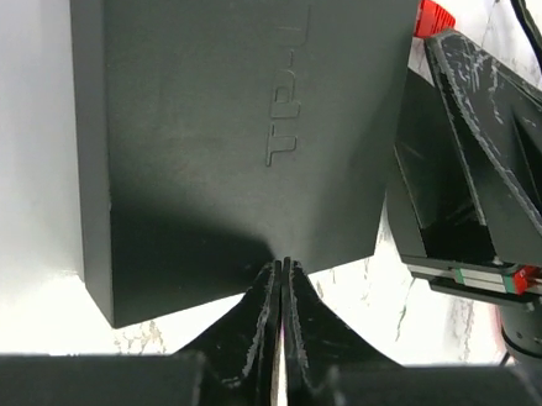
Query: The spot at pixel <405, 283> and the spot at pixel <346, 43>: which is further from the camera?
A) the spot at pixel <346, 43>
B) the spot at pixel <405, 283>
Result: B) the spot at pixel <405, 283>
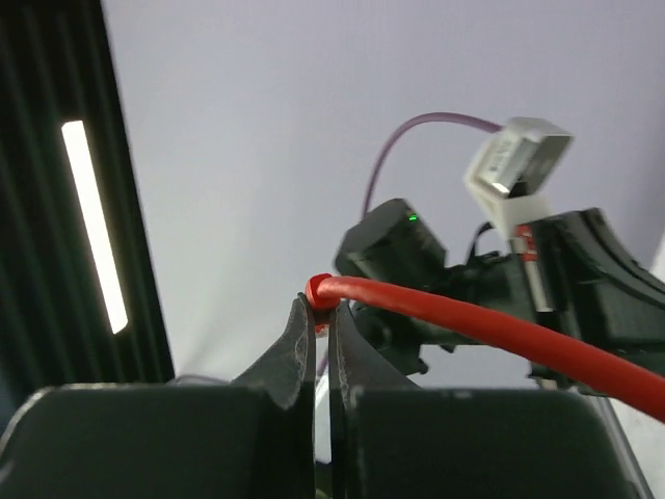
Query: The spot at pixel <249, 166> and the spot at pixel <88, 239>: which is further from the camera?
A) the spot at pixel <88, 239>
B) the spot at pixel <249, 166>
Result: A) the spot at pixel <88, 239>
